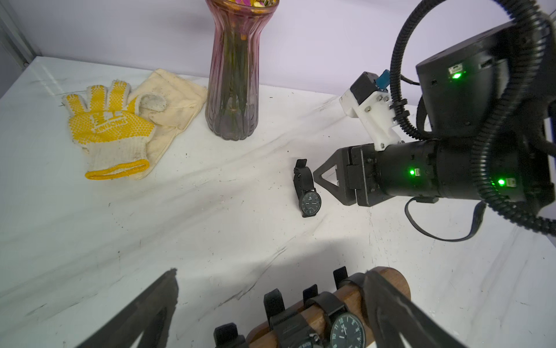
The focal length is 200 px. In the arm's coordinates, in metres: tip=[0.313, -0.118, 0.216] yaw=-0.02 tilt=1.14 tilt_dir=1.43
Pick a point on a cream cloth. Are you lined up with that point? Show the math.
Cream cloth: pixel (177, 103)
Spot straight below the gripper: (237, 312)
Gap right in the picture ≈ -0.156 m
Gap up in the picture ≈ 0.327 m
Picture right, in the arm's axes = (cos(yaw), sin(yaw)) = (cos(-0.02), sin(-0.02)) = (1.000, -0.020)
Picture up, in the arm's axes = (-sin(yaw), cos(yaw)) = (0.020, 1.000)
Move = gap right * picture right + gap up * picture up = -0.156 * (1.000, -0.020) + 0.327 * (0.020, 1.000) = (-0.149, 0.330) m
Target = tip + move = (0.313, -0.118) + (-0.149, 0.330) = (0.164, 0.212) m
Distance to move = sqrt((-0.149)^2 + 0.330^2) = 0.362 m
Lined up (within 0.02 m)? 0.362 >= 0.02, so no
